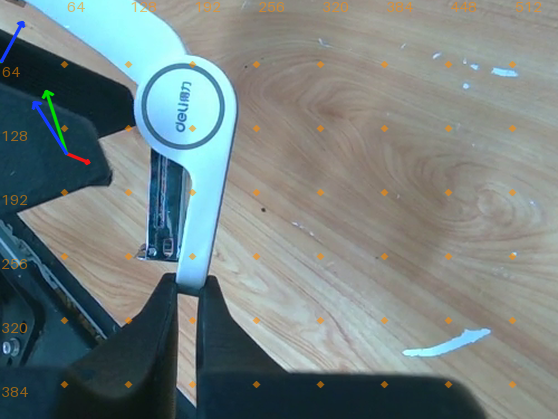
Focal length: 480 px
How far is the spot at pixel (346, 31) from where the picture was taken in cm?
22.7
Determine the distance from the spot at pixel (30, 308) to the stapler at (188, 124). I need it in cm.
27.9
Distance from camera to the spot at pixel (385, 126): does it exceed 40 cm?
no
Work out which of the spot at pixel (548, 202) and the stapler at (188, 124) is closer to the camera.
stapler at (188, 124)
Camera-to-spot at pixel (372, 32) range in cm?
22.1
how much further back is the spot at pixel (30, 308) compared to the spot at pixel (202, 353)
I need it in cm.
24.4
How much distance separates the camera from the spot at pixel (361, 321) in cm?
21.6
